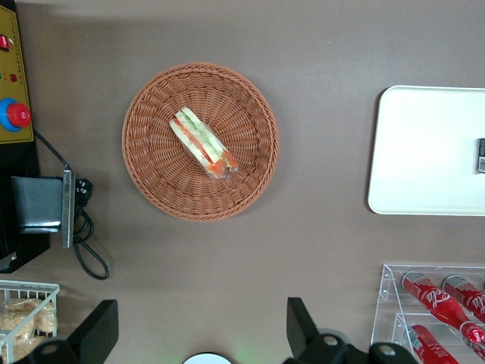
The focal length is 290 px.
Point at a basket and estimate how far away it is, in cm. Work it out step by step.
Pixel: (152, 162)
Opposite edges: (200, 63), (200, 220)
Size in the image = 220 - 63 = 157 px
Actual size ≈ 29.3 cm
Depth = focal length * actual size / size in the image = 290 * 29.3 / 157 = 54.1 cm
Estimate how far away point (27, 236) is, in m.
0.566
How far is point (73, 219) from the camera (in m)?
0.562
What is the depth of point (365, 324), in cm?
69.5
